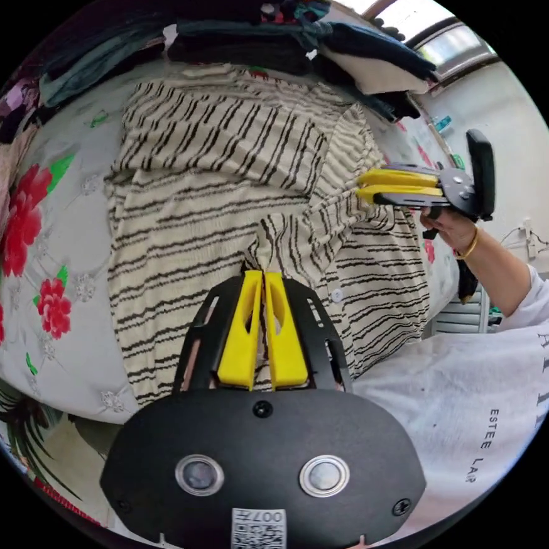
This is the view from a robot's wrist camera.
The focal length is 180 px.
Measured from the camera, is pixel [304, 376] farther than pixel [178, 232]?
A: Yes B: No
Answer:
B
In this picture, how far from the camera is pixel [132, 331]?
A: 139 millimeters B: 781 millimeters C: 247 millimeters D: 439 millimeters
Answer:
A
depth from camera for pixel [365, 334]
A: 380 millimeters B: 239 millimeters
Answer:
B
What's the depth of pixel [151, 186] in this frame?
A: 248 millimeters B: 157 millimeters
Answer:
B
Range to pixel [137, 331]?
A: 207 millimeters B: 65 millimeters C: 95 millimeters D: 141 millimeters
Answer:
D
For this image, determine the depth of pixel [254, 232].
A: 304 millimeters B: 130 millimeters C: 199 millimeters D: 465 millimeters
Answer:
C
